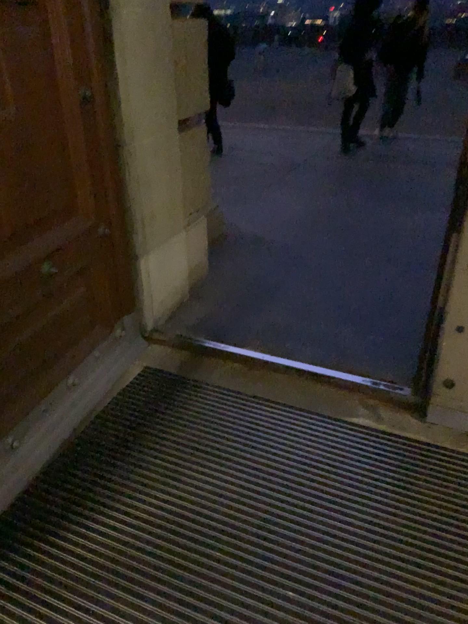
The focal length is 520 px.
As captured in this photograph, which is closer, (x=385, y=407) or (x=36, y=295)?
(x=36, y=295)

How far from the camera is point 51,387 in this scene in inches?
77.8

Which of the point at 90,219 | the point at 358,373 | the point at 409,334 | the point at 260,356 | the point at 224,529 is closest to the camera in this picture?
the point at 224,529

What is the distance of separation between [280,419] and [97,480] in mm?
781

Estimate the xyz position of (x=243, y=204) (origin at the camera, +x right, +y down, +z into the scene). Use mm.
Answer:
(100, -934, 4824)

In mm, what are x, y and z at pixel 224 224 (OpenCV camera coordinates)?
(-73, -679, 4352)

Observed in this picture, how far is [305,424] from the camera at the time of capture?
219cm

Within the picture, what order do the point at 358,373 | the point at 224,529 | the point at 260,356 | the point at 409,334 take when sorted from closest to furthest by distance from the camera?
the point at 224,529
the point at 358,373
the point at 260,356
the point at 409,334

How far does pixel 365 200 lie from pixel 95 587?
13.6 feet

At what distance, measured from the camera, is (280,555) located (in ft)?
5.37

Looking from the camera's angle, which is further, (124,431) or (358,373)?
(358,373)

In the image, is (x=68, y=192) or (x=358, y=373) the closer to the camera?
(x=68, y=192)

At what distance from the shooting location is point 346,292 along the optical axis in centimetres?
322

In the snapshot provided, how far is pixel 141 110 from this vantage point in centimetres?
229

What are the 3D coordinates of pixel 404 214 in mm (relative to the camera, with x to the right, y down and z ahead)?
(1488, -786, 4496)

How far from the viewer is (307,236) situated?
4102 millimetres

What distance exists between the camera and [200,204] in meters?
3.05

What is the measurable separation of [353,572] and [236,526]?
1.30 ft

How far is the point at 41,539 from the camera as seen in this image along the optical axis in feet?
5.57

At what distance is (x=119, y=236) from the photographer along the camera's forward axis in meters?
2.33

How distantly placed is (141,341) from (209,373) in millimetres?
405

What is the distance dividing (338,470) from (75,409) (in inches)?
42.4

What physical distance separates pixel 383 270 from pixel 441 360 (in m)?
1.52
